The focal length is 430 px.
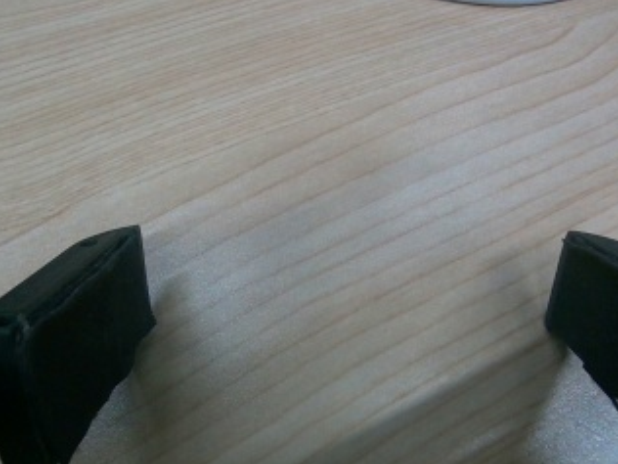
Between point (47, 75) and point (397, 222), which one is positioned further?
point (47, 75)

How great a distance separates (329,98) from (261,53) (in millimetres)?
28

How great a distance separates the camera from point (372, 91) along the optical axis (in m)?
0.129

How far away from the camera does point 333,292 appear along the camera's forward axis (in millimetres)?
104

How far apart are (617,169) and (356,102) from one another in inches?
2.96

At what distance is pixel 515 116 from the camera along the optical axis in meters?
0.125

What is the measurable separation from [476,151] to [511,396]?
0.065 meters

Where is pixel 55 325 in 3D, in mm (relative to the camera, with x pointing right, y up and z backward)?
(-36, -13, -60)

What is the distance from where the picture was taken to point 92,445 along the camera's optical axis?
0.295ft

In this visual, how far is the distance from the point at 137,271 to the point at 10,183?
6.2 cm

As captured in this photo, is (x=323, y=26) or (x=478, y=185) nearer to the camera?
(x=478, y=185)

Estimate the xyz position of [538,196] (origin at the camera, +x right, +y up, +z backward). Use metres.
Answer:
(0.062, 0.010, -0.114)

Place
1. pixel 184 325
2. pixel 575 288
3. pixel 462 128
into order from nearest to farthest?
pixel 575 288, pixel 184 325, pixel 462 128

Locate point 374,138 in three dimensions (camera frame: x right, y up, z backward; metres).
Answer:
(0.019, 0.027, -0.122)

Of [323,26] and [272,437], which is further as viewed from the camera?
[323,26]

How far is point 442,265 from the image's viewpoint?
4.20 inches

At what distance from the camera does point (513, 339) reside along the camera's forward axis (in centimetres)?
9.9

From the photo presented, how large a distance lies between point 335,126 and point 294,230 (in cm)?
3.5

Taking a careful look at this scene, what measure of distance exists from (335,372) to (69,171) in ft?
0.295

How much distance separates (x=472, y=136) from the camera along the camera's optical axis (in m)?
0.122

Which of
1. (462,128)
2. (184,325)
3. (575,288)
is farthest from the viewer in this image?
(462,128)

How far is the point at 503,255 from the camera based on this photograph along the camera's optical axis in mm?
108

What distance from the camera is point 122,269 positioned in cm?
7.7
